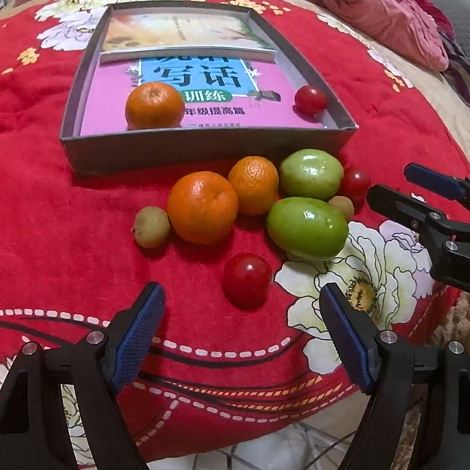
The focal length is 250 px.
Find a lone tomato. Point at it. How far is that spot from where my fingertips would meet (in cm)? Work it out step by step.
Where the fingertips would meet: at (244, 285), depth: about 13.1 cm
Lone tomato: at (247, 280), depth: about 13.4 cm
Forward = object depth - fingertip depth = 13.4 - 13.1 = 0.3 cm
Right of the fingertips: about 0.1 cm
Down from the fingertips: about -0.2 cm
Total distance = sqrt(forward^2 + right^2 + down^2) = sqrt(0.3^2 + 0.1^2 + (-0.2)^2) = 0.4 cm
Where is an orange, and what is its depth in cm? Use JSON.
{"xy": [154, 105], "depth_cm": 14.1}
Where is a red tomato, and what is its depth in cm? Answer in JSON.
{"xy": [310, 100], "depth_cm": 21.1}
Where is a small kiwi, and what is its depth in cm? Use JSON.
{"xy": [151, 227], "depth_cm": 13.2}
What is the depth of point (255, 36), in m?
0.281
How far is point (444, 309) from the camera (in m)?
0.192
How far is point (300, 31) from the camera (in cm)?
33.3
